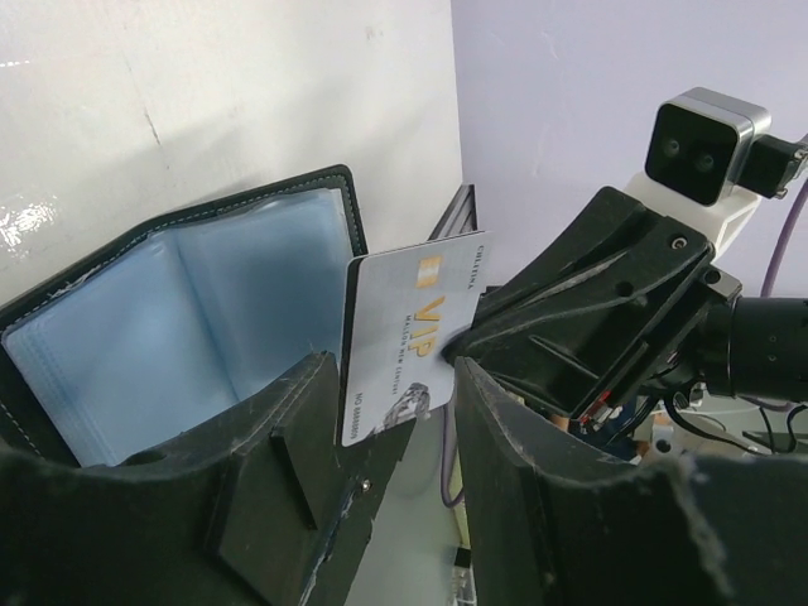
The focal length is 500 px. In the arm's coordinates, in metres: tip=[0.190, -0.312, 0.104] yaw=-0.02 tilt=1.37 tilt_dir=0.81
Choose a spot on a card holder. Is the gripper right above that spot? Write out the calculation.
Card holder: at (190, 314)
Going straight down, the gripper lands at: (156, 344)
Error right in the picture ≈ 0.015 m
Error up in the picture ≈ 0.009 m
Picture right, in the arm's axes = (cos(yaw), sin(yaw)) = (cos(-0.02), sin(-0.02)) = (1.000, -0.020)
Picture up, in the arm's axes = (-sin(yaw), cos(yaw)) = (0.020, 1.000)
Move = error right * picture right + error up * picture up = 0.015 * (1.000, -0.020) + 0.009 * (0.020, 1.000) = (0.015, 0.009) m
Target = tip + move = (0.190, -0.312) + (0.015, 0.009) = (0.205, -0.303) m
Length of the move = sqrt(0.015^2 + 0.009^2) = 0.017 m
Lined up (within 0.02 m)? 0.017 < 0.02, so yes
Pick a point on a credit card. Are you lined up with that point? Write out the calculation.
Credit card: at (410, 314)
Going straight down, the gripper lands at: (156, 344)
Error right in the picture ≈ 0.023 m
Error up in the picture ≈ 0.012 m
Picture right, in the arm's axes = (cos(yaw), sin(yaw)) = (cos(-0.02), sin(-0.02)) = (1.000, -0.020)
Picture up, in the arm's axes = (-sin(yaw), cos(yaw)) = (0.020, 1.000)
Move = error right * picture right + error up * picture up = 0.023 * (1.000, -0.020) + 0.012 * (0.020, 1.000) = (0.023, 0.012) m
Target = tip + move = (0.190, -0.312) + (0.023, 0.012) = (0.213, -0.300) m
Length of the move = sqrt(0.023^2 + 0.012^2) = 0.026 m
Lined up (within 0.02 m)? 0.026 >= 0.02, so no
